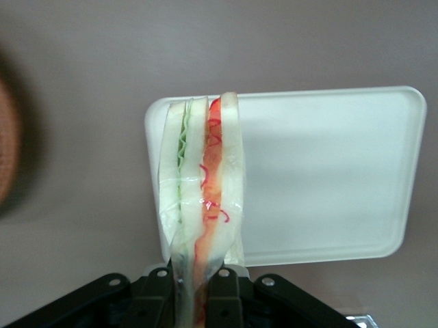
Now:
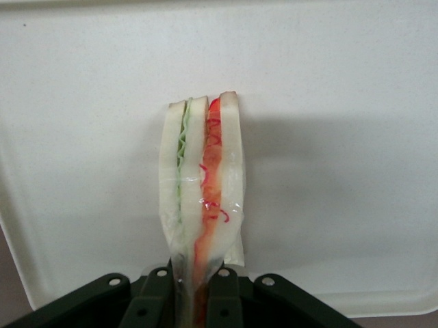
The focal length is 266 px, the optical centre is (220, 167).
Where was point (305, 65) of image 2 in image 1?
[323, 126]
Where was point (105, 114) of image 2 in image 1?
hidden
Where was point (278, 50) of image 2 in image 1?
[310, 119]
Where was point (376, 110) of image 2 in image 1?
[357, 147]
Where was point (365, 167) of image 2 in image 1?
[352, 175]
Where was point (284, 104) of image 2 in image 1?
[312, 144]
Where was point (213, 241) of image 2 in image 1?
moved
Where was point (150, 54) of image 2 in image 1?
[248, 120]
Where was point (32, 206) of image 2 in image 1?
hidden
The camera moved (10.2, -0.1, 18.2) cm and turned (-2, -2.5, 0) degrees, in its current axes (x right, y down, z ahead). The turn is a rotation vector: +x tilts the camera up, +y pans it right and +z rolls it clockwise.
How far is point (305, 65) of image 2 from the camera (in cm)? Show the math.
In image 1: (323, 126)
Lens distortion: small
Without the rotation = (323, 126) rotated by (2, 2.5, 0) degrees = (337, 116)
Parallax in y = 116 - 65 = 51 px
Pixels from centre = 116 - 167 = -51 px
Depth = (focal length · move down - pixels from centre · move ahead) / parallax = (266 · (-0.1) - (-51) · 18.2) / 51 = (-26.6 - (-928.2)) / 51 = 901.6 / 51 = 17.7 cm
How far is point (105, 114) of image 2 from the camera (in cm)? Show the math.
In image 1: hidden, so can't triangulate
Estimated depth ≈ 19.2 cm
